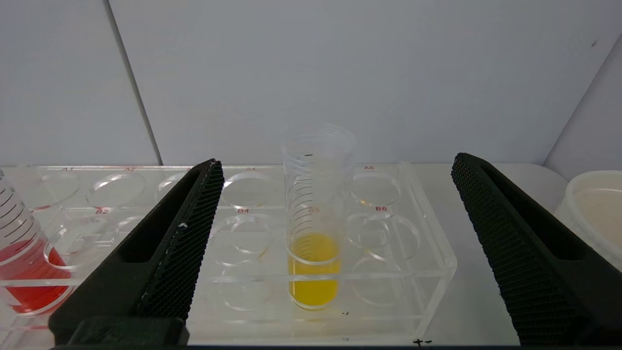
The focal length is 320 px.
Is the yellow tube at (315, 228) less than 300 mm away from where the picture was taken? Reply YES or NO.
YES.
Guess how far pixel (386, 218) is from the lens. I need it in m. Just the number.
0.223
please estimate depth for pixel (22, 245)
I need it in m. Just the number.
0.147
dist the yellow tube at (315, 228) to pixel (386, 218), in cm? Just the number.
7.5
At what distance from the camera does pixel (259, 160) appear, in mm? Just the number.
315
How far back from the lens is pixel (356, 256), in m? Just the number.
0.207
